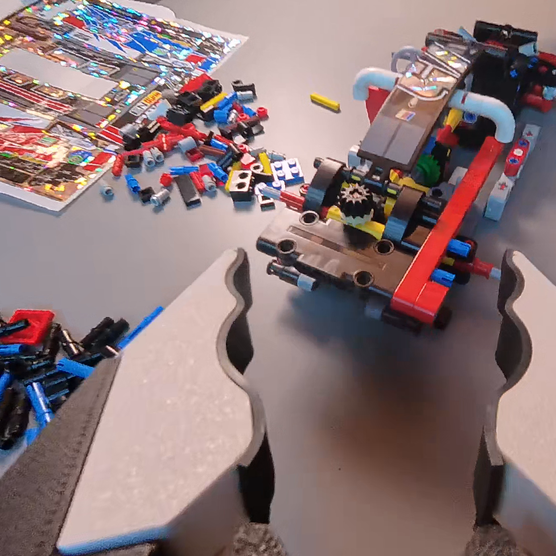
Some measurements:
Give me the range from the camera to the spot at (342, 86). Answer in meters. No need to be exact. 0.32 meters.
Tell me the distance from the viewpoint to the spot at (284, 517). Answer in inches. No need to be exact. I'd say 6 inches.
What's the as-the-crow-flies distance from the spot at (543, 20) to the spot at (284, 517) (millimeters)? Best guess: 403 millimeters.
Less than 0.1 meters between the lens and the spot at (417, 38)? No.
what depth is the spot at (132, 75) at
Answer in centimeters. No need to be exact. I'd estimate 35 centimeters.
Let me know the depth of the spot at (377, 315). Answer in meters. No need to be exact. 0.18 meters.
